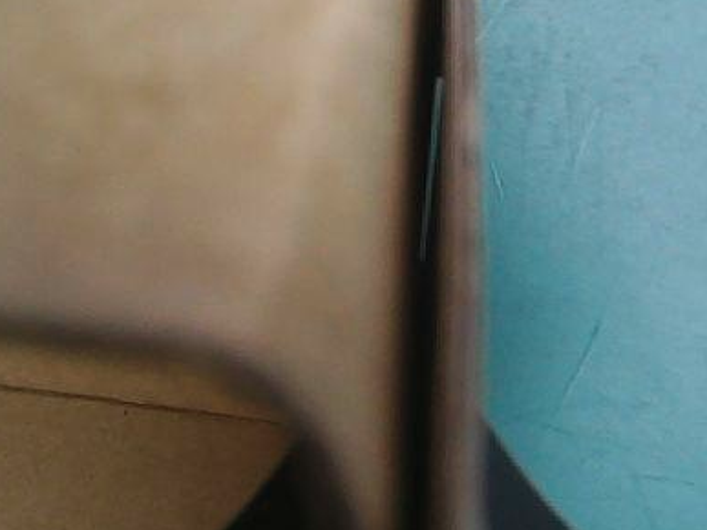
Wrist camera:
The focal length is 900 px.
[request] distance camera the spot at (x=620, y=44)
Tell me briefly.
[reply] Roughly 27.0 centimetres.
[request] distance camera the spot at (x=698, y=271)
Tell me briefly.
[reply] Roughly 27.1 centimetres.
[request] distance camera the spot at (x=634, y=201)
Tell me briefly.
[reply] Roughly 27.3 centimetres.
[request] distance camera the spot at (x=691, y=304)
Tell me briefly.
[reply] Roughly 27.2 centimetres.
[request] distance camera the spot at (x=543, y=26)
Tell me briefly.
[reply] Roughly 27.3 centimetres.
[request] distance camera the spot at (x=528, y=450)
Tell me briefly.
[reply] Roughly 28.2 centimetres.
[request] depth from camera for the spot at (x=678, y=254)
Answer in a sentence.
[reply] The depth is 27.2 centimetres.
